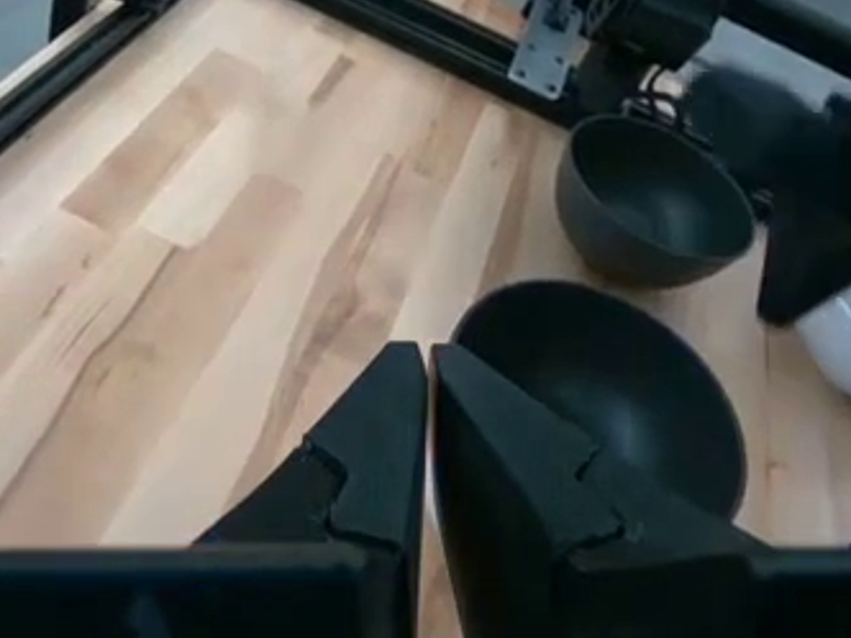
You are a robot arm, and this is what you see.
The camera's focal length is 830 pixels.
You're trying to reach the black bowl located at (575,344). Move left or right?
right
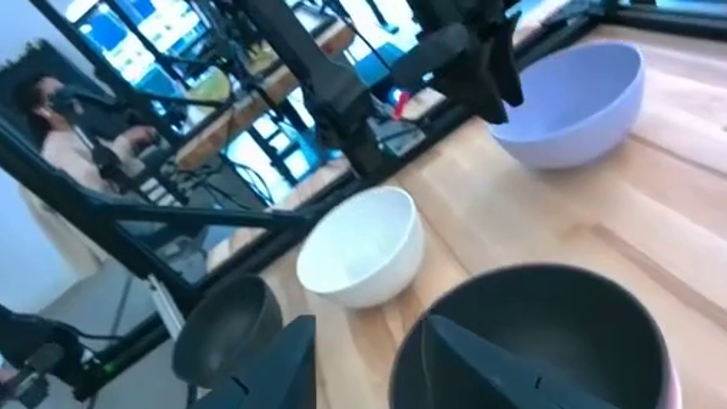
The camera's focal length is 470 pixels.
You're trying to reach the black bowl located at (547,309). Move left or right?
right
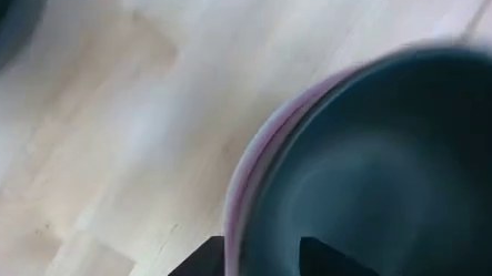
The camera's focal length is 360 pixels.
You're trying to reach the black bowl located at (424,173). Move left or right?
right
